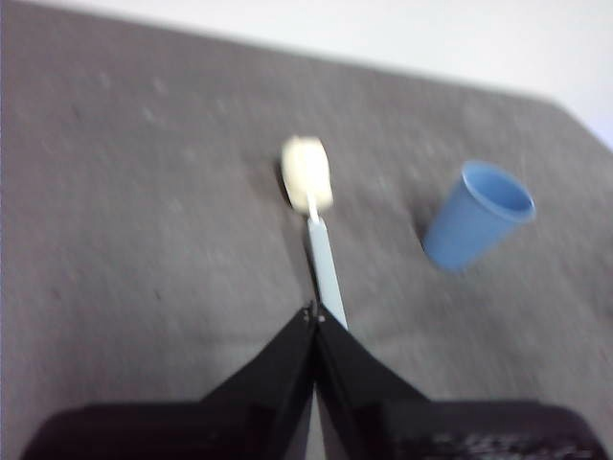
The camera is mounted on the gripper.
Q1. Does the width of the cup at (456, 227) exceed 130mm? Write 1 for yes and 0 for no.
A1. 0

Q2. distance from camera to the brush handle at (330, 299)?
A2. Approx. 394mm

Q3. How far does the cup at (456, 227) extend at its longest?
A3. Approx. 121mm

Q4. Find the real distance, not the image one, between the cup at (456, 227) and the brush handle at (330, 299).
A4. Approx. 164mm

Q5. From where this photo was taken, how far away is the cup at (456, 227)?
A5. Approx. 459mm

